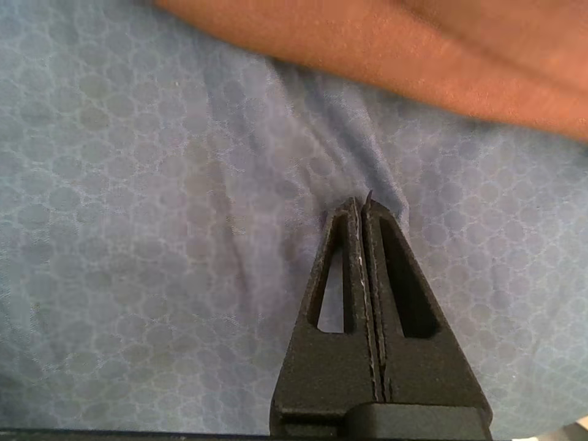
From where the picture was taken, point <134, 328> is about 12 cm away.
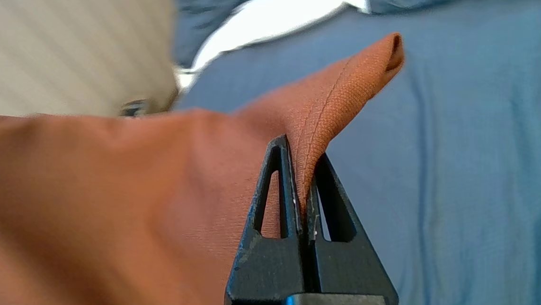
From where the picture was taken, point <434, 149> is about 52 cm away.
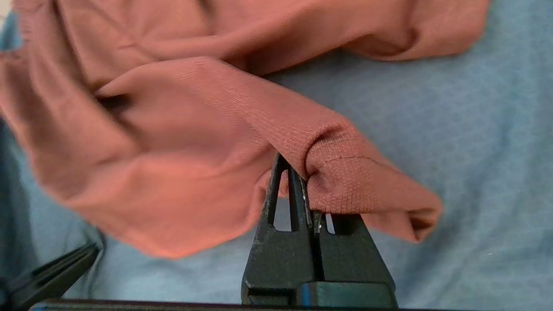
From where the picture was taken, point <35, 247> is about 32 cm away.
